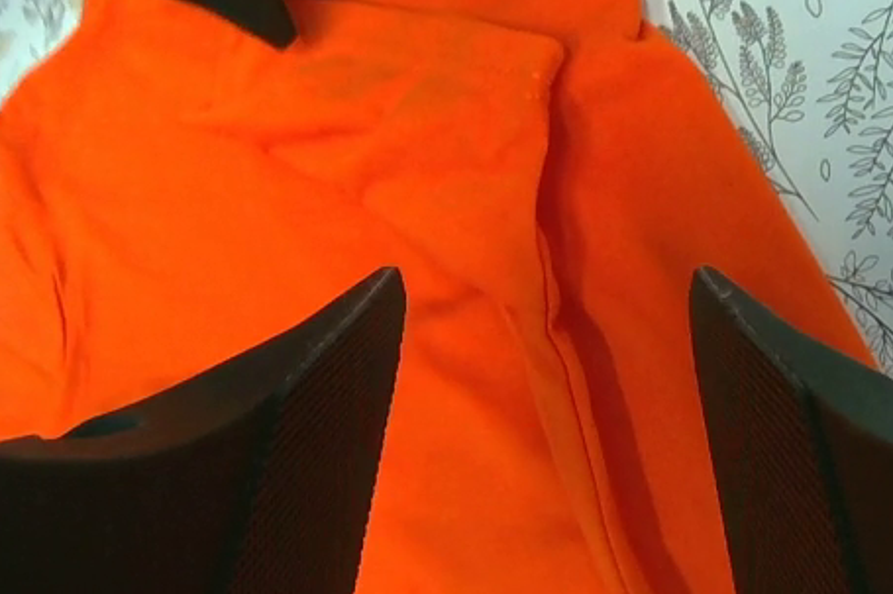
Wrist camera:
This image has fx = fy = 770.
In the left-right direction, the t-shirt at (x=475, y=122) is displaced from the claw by 0.9 inches left.
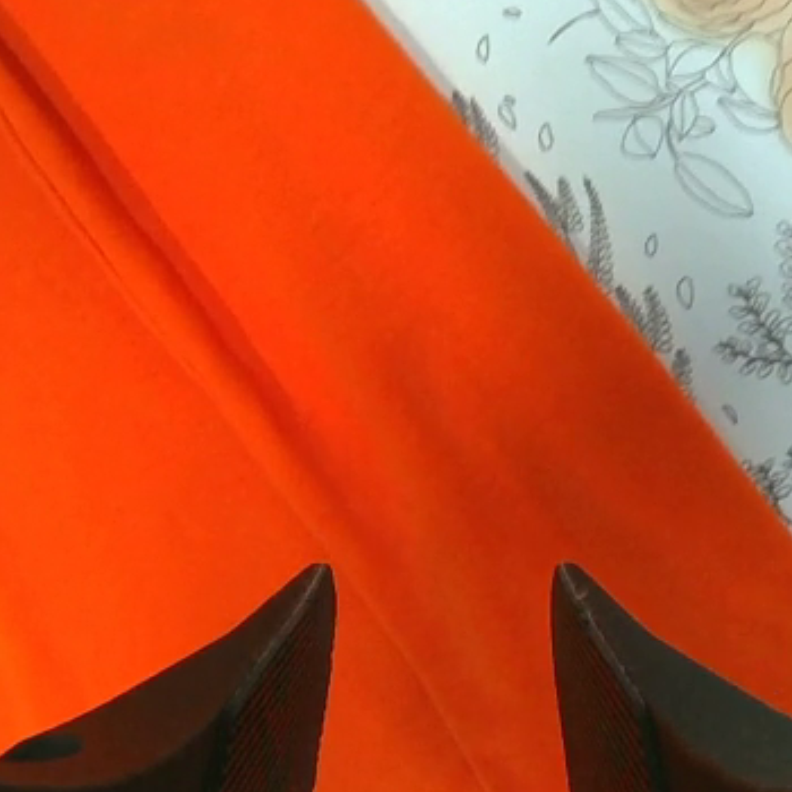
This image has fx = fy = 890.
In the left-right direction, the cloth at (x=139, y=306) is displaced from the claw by 3.1 inches left.
